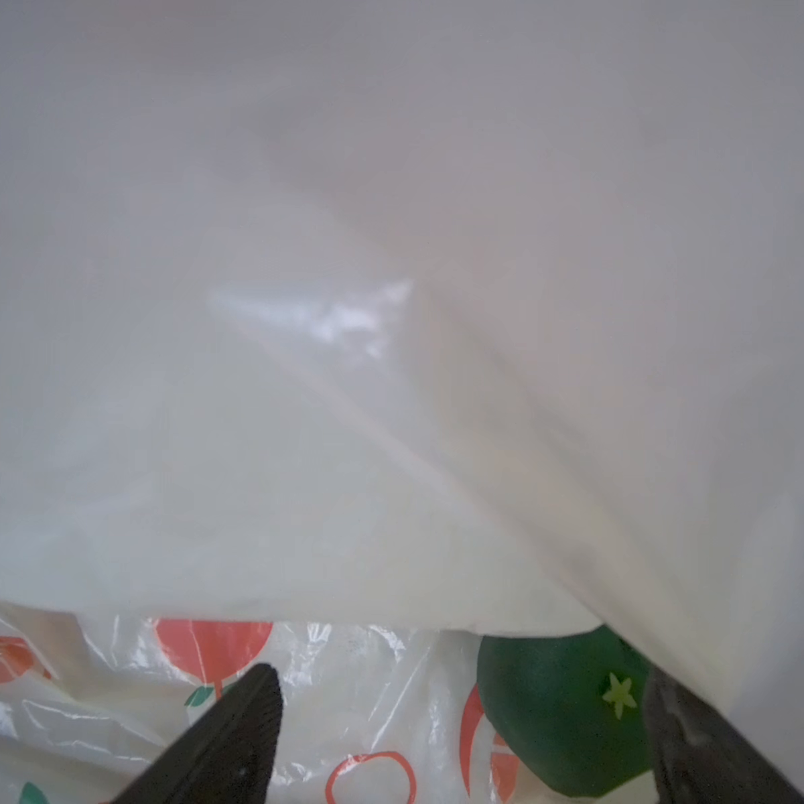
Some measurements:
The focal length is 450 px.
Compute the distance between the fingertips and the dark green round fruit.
5 cm.
